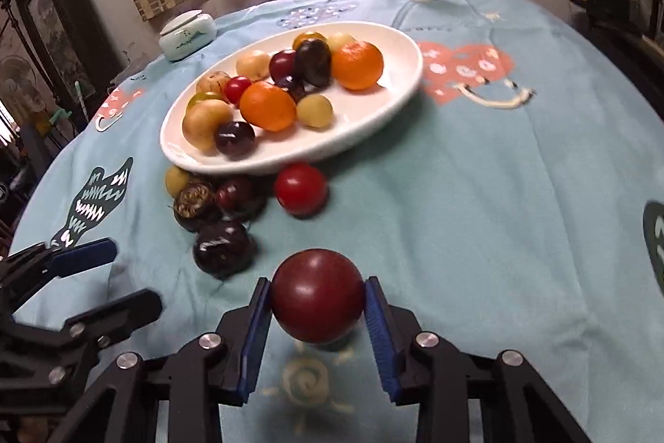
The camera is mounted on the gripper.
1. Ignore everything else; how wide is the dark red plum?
Somewhere near 3.7 cm.
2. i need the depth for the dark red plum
9.8 cm or so.
